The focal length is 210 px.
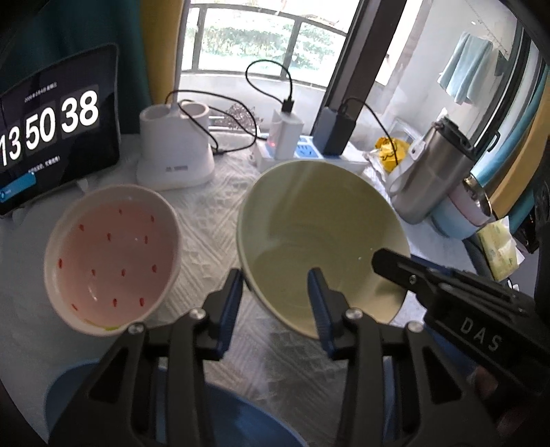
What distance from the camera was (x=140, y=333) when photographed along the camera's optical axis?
0.199 feet

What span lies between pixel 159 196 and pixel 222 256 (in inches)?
3.11

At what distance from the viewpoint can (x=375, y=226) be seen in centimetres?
14.9

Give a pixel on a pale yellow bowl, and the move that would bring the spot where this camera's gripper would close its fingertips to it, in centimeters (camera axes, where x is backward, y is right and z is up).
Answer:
[320,226], offset (-3.9, 3.8, 3.1)

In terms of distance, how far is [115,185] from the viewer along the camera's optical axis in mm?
137

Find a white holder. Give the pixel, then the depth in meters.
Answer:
[175, 154], 0.223 meters

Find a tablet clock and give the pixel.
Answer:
(52,130)

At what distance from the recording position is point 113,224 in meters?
0.147

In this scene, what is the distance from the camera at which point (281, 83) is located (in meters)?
1.522

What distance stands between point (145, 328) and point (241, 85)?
5.759ft

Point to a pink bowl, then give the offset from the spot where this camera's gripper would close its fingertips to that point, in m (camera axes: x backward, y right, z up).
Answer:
(110, 254), offset (-0.015, -0.146, 0.006)

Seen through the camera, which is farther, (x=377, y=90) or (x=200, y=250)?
(x=377, y=90)

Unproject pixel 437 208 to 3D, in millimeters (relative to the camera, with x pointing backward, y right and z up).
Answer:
(-275, 274, 22)

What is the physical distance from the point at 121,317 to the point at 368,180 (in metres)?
0.377

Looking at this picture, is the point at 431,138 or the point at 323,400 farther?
the point at 431,138

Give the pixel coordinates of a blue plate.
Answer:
[241, 413]

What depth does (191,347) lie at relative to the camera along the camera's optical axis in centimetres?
5.8

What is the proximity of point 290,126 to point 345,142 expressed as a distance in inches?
3.94

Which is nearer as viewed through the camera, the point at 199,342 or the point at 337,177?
the point at 199,342

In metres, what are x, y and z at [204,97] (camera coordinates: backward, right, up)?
(-1.317, -0.520, 0.930)

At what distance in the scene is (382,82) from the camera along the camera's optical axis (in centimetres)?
153.4

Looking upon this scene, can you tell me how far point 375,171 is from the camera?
0.350m
